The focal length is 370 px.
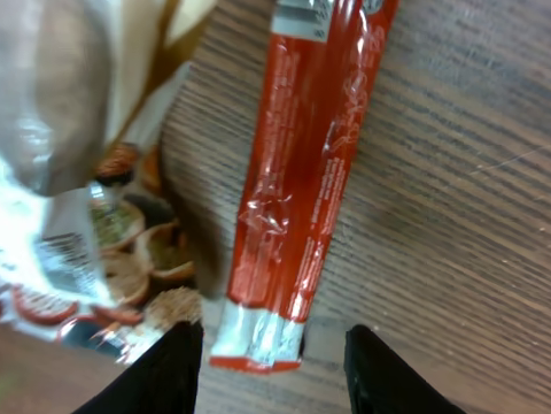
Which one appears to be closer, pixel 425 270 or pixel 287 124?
pixel 287 124

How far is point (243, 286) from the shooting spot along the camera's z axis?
11.9 cm

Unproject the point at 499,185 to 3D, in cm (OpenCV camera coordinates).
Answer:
(6.5, -0.6, 10.6)

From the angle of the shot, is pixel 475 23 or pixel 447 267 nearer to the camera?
pixel 475 23

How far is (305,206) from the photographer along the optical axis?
0.351 feet

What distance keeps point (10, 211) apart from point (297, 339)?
0.308 ft

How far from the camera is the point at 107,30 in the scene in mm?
84

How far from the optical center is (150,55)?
0.095 m

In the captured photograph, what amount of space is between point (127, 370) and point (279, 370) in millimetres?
78

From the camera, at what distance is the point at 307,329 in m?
0.137

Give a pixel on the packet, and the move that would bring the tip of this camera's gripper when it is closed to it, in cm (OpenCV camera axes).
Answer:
(302, 173), offset (0.8, -4.4, 0.9)

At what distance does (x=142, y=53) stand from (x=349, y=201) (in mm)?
71

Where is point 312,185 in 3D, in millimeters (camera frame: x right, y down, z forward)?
(10, -6, 105)

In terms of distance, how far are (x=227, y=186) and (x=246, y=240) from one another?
1.9 cm

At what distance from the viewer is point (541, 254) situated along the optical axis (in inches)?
4.39

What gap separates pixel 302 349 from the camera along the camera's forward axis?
139mm

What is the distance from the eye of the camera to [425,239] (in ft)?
0.381

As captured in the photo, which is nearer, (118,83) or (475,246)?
(118,83)
